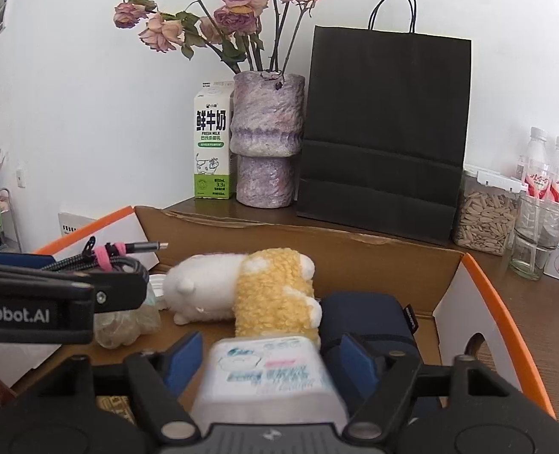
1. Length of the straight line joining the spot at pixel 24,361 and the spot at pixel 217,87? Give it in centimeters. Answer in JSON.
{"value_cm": 54.8}
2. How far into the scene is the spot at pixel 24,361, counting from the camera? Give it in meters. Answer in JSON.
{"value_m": 0.158}
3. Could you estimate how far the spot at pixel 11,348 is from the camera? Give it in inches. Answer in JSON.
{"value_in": 5.9}
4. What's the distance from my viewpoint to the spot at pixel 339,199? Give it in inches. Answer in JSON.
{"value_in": 19.7}
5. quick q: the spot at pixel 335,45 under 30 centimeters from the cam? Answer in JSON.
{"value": false}
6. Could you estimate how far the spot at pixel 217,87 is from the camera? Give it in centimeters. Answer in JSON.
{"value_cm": 56.3}
